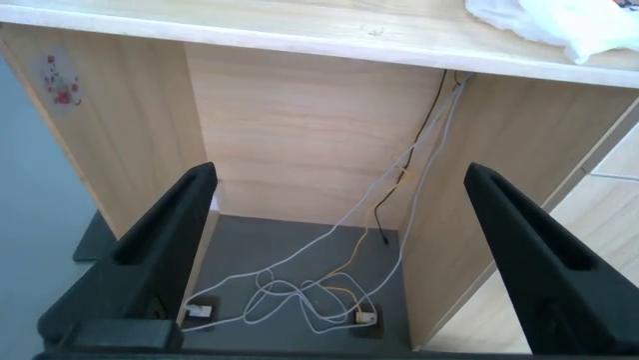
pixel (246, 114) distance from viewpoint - 1033 millimeters
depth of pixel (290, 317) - 1152 millimeters
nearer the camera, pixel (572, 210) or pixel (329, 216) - Pixel (572, 210)
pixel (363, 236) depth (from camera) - 1364 millimeters
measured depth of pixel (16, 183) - 1455 millimeters
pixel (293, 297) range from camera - 1193 millimeters
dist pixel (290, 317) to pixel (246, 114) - 692 millimeters
